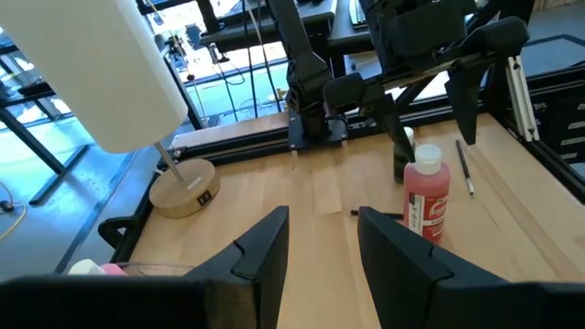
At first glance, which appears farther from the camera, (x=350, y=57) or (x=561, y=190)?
(x=350, y=57)

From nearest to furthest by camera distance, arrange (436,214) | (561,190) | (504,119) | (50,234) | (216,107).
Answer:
(436,214), (561,190), (504,119), (50,234), (216,107)

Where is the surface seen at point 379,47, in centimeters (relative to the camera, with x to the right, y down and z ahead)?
(8.5, -12.0, 29.5)

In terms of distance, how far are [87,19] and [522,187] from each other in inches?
25.52

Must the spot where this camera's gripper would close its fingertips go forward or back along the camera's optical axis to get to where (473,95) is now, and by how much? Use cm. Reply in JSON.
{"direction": "forward", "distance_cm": 17.3}

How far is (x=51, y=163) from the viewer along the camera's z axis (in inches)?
97.23

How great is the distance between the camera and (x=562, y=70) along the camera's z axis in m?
0.595

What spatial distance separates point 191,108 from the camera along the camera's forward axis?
2.188 m

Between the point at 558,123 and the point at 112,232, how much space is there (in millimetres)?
911

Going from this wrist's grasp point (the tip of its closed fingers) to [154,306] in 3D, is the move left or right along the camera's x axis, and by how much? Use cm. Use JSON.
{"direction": "left", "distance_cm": 2.7}

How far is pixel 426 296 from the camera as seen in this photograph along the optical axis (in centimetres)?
6.0

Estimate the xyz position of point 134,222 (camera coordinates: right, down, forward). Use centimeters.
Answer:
(-30.3, 10.4, 55.5)

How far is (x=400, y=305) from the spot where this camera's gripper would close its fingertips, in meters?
0.044

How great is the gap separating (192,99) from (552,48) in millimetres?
2714

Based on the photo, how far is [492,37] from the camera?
0.859ft

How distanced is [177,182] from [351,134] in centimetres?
37.1

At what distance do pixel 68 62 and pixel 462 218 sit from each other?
587 mm

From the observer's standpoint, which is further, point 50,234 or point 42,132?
point 42,132

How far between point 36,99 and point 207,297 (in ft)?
7.674

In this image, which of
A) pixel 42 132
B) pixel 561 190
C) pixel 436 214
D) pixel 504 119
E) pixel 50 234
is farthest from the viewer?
pixel 42 132

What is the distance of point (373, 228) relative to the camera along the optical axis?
0.288ft

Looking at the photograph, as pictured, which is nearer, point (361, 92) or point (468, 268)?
point (468, 268)

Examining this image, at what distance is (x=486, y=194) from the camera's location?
454 mm

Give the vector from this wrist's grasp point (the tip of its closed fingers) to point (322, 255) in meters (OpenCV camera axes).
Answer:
(0.030, 0.112, 0.330)

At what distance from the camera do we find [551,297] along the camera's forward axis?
3.4 cm

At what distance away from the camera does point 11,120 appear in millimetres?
2155

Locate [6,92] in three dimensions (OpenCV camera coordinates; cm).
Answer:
(-176.9, -45.8, 180.0)
